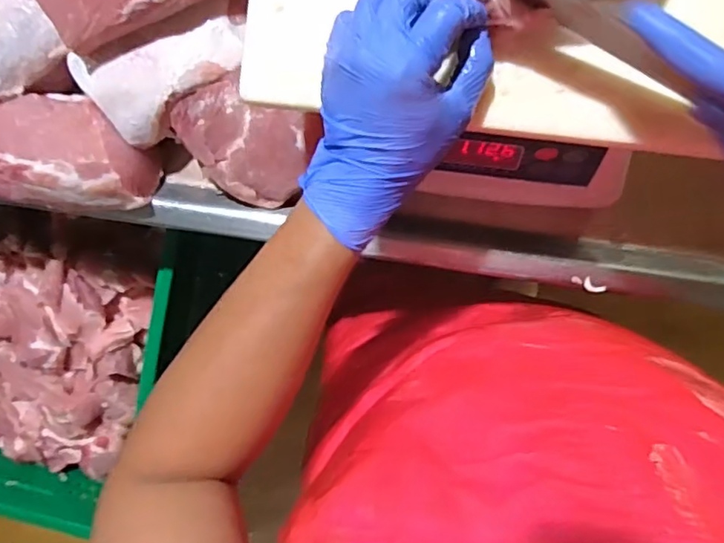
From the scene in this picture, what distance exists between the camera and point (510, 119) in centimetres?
37.1

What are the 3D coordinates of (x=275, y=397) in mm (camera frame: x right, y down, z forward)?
(-53, 76, 366)

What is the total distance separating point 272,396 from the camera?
1.193 ft

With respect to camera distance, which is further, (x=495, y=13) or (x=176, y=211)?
(x=176, y=211)

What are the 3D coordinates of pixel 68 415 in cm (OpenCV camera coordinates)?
(-36.7, 17.8, 74.5)

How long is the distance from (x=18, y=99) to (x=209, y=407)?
1.230ft

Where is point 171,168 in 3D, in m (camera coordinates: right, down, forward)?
(-0.195, -0.105, 0.593)

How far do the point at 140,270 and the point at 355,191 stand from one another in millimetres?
484

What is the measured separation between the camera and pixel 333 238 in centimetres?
35.3

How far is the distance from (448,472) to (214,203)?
0.404 metres

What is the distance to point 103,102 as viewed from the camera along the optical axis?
51.0 cm

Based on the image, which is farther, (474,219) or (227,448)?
(474,219)

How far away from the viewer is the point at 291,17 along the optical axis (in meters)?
0.374

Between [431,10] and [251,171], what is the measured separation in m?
0.256

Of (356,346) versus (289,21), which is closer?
(289,21)

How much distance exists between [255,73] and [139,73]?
178mm

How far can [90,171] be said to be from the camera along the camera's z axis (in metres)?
0.510

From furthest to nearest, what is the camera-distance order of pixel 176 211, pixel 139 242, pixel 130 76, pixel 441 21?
pixel 139 242 → pixel 176 211 → pixel 130 76 → pixel 441 21

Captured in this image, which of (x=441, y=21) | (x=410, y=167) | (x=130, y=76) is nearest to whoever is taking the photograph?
(x=441, y=21)

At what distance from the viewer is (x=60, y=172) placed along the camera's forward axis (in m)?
0.512

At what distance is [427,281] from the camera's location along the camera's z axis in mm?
768

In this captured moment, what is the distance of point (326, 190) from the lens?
35.5cm

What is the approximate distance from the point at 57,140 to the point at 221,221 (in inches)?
6.25
